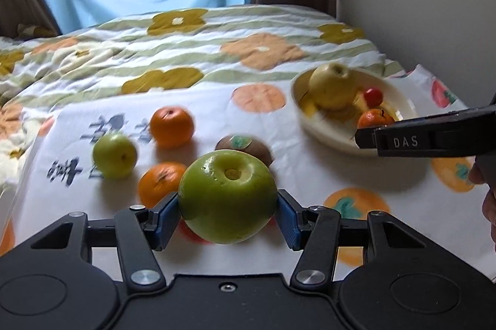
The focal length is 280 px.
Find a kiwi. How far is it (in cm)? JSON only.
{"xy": [250, 145], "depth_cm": 30.0}
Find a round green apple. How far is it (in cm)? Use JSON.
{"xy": [227, 190], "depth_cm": 12.1}
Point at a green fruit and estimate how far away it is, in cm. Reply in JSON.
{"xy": [331, 84], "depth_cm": 35.7}
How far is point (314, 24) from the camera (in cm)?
114.2
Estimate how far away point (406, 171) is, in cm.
30.3
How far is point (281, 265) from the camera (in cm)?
23.1
